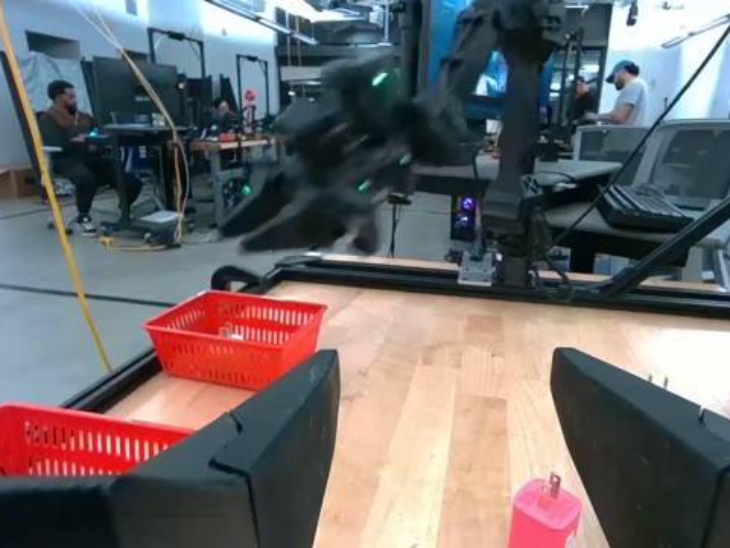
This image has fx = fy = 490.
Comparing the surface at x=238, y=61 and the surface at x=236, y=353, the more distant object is the surface at x=238, y=61.
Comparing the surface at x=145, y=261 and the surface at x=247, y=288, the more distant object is the surface at x=145, y=261.
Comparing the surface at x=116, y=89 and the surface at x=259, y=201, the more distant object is the surface at x=116, y=89.
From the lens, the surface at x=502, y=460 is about 38 cm away.
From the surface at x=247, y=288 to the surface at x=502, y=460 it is 47 cm.
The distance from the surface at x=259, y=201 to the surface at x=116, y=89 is 413 cm.
